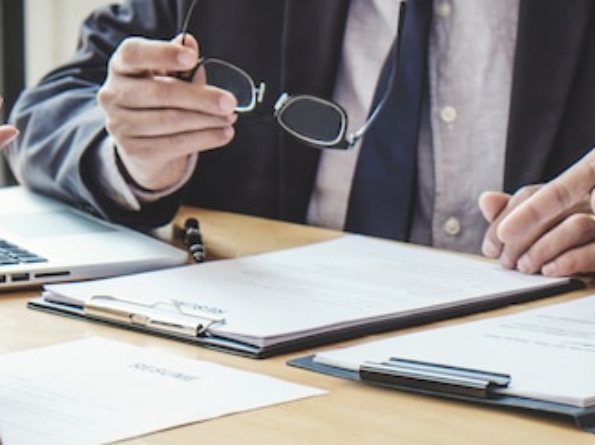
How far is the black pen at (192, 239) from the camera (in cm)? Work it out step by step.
Edges: (188, 217), (198, 262)
Actual span across the line of sight ~ 5.4 cm
Span in the image = sqrt((198 - 188)**2 + (262 - 217)**2) = 46 px
Focal length ~ 1390 px
Depth = focal length * actual span / span in the image = 1390 * 5.4 / 46 = 163.2 cm
